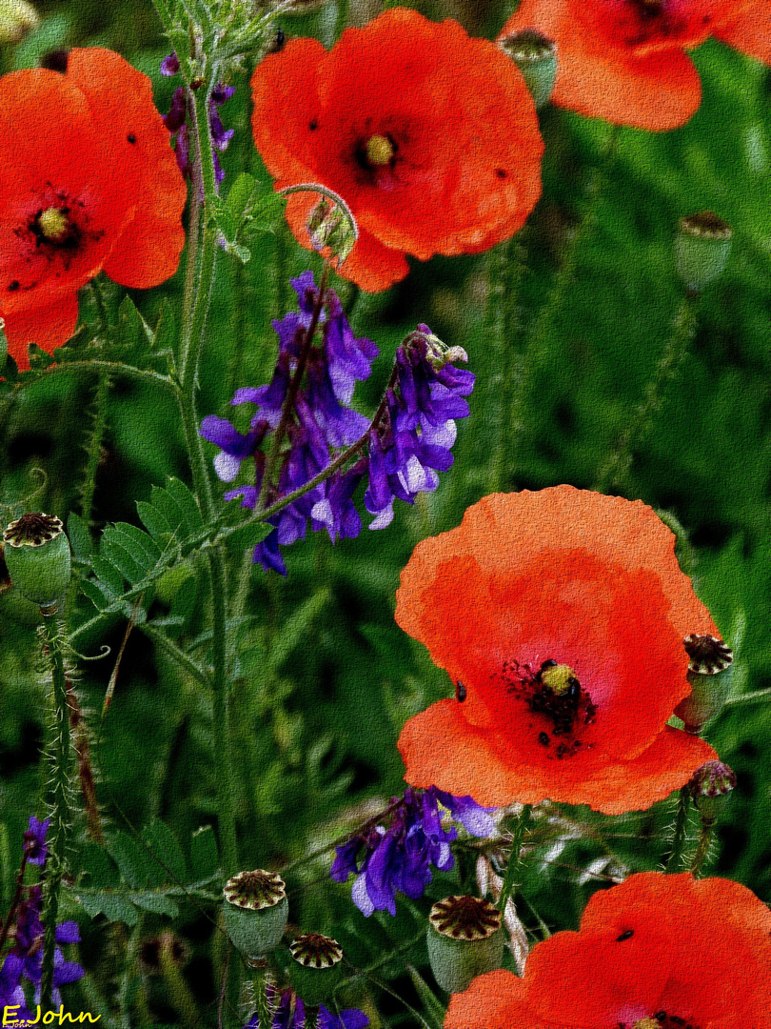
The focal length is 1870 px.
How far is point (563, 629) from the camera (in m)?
0.381
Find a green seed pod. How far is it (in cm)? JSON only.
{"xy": [705, 680], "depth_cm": 35.4}
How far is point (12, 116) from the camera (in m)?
0.413
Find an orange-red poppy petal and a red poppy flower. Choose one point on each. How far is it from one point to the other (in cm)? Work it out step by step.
Orange-red poppy petal: pixel (551, 780), depth ~ 33.7 cm
Red poppy flower: pixel (553, 653), depth ~ 38.6 cm
Offset across the image ~ 2.0 cm
Depth offset = 38.6 - 33.7 = 4.9 cm
Distance = sqrt(offset across the image**2 + depth offset**2) = sqrt(2.0**2 + 4.9**2) = 5.3 cm
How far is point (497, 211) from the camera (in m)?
0.441
